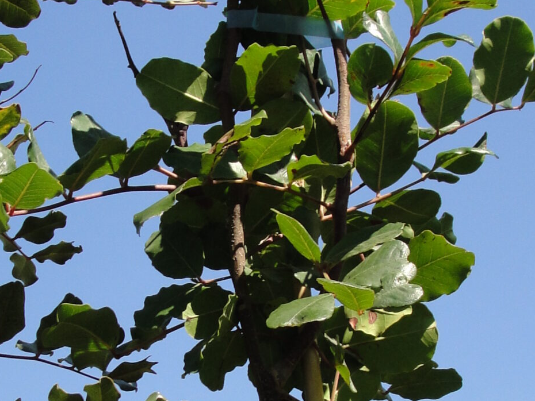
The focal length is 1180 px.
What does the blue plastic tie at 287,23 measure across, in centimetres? 1.3cm.
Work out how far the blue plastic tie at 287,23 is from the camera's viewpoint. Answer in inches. 32.0in.
